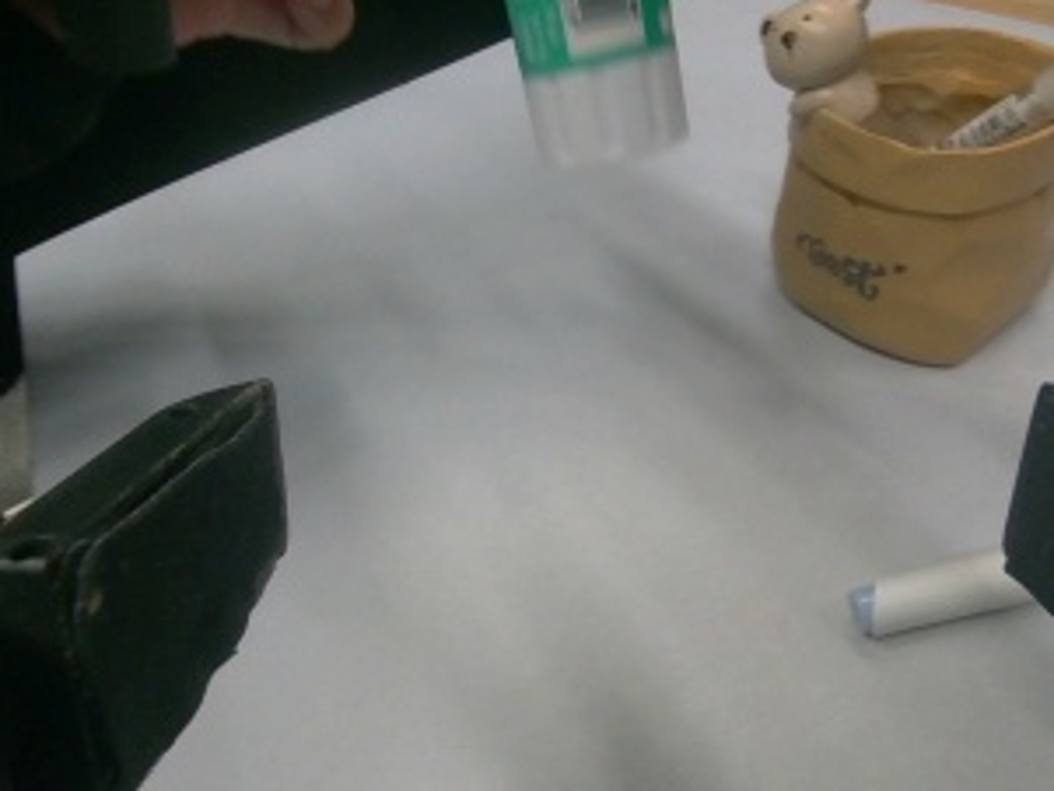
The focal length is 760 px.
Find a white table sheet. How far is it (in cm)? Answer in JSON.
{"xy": [611, 467], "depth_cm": 23.6}
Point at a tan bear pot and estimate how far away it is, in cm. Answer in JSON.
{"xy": [915, 225], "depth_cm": 20.4}
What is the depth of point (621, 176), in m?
0.358
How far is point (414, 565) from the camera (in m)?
0.224
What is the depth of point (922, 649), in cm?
17.7
